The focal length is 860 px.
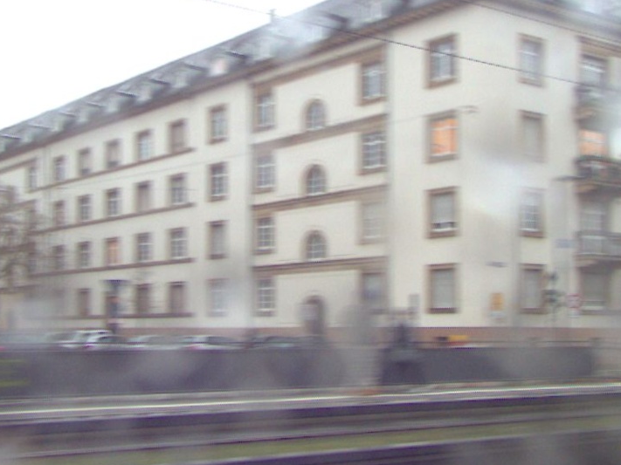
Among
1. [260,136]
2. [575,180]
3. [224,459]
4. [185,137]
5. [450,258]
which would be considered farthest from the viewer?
[185,137]

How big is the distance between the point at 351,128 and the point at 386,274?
7.10 m

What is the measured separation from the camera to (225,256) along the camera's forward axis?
47695mm

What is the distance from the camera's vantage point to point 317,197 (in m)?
43.2

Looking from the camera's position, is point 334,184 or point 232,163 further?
point 232,163

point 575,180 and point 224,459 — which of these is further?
point 575,180

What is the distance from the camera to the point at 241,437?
1121 cm

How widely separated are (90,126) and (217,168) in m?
14.3

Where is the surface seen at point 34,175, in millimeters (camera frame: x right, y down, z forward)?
(-20974, -4228, 63821)

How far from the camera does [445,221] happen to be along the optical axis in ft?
126

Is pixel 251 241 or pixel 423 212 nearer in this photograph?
pixel 423 212

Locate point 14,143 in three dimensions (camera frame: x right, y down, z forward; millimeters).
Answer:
(-23239, -6779, 65796)

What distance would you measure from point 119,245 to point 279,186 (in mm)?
15416

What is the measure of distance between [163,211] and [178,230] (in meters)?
1.69

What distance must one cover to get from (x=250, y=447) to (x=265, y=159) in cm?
3636

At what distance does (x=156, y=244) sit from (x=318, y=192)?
13.8m

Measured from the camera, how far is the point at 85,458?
30.8 ft

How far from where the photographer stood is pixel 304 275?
43420 mm

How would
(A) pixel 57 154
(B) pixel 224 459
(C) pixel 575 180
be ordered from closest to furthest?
1. (B) pixel 224 459
2. (C) pixel 575 180
3. (A) pixel 57 154

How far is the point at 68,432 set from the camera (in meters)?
11.0

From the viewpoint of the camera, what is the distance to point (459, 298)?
37.2 m

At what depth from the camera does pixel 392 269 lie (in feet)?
130

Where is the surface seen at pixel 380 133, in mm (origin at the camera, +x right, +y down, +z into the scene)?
(3052, -4299, 40764)
